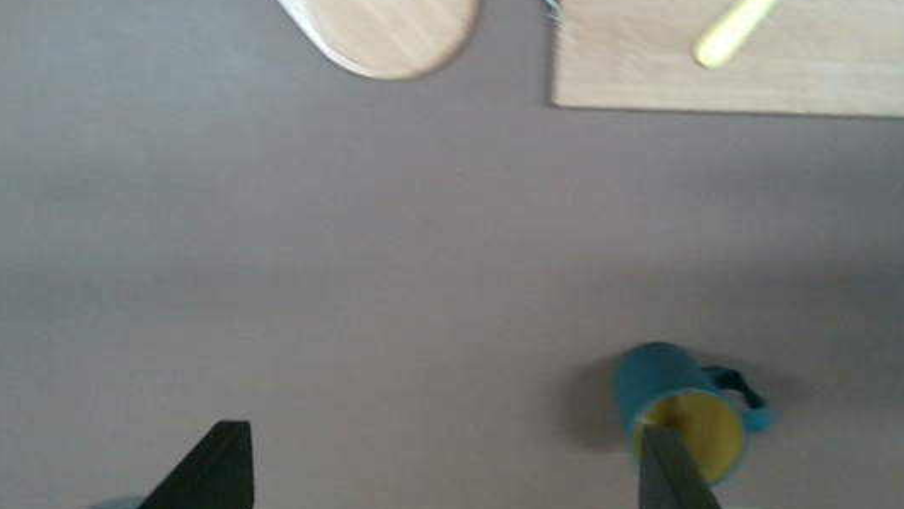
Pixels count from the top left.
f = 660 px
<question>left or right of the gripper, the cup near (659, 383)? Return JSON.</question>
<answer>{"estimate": "right"}</answer>
